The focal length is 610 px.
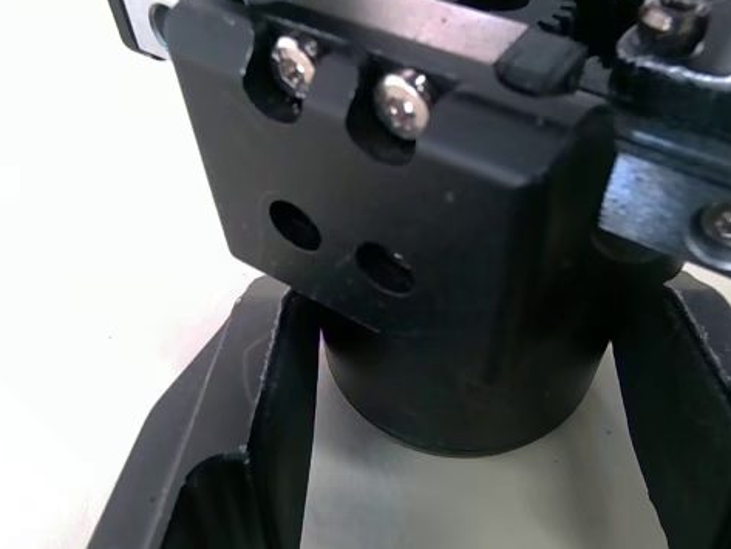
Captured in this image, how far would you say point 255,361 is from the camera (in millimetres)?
68

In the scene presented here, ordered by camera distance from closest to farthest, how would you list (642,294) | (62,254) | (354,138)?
1. (354,138)
2. (642,294)
3. (62,254)

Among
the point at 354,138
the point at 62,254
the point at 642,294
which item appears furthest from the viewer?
the point at 62,254

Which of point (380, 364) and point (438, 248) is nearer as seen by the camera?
point (438, 248)

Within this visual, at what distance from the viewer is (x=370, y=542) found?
0.285 ft

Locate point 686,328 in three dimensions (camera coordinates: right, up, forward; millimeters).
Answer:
(36, -6, 65)

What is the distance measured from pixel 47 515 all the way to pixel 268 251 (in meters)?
0.058

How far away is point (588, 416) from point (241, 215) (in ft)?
0.208

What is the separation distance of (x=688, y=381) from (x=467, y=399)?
26 mm

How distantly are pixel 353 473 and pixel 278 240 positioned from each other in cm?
4.6

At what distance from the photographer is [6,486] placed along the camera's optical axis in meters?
0.096

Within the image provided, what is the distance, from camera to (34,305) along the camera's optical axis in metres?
0.116

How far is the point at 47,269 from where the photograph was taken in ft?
0.397

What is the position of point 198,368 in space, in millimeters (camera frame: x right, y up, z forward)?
(-18, -10, 69)

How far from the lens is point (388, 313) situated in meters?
0.060

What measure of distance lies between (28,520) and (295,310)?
5.3cm

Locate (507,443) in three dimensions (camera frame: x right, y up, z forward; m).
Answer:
(0.019, -0.023, 0.082)

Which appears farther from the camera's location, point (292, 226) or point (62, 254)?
point (62, 254)

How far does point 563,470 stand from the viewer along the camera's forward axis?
0.295 feet

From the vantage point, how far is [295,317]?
0.245ft

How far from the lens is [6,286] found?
0.119 m

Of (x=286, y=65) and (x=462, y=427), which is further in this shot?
(x=462, y=427)

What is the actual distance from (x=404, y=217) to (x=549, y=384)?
0.112ft
